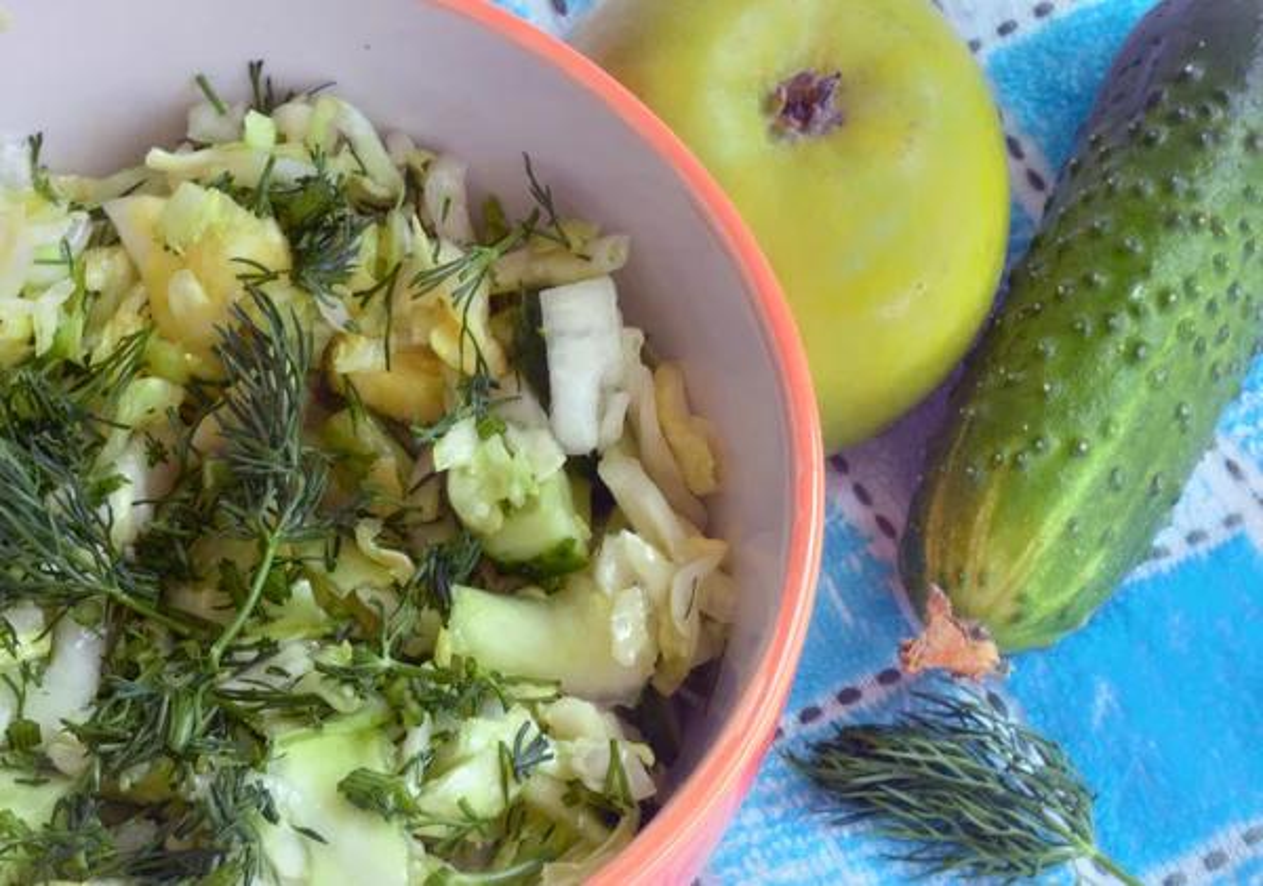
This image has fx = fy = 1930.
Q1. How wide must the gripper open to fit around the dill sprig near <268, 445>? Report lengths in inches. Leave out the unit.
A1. 0.7

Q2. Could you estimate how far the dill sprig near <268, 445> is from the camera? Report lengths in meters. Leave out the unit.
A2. 0.295

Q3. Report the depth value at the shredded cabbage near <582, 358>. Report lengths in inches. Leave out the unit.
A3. 12.4

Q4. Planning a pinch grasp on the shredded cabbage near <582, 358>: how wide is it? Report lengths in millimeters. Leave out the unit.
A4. 12

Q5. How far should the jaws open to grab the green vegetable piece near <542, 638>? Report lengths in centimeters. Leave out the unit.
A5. 1.7

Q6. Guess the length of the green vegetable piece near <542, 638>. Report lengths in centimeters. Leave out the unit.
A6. 3.3

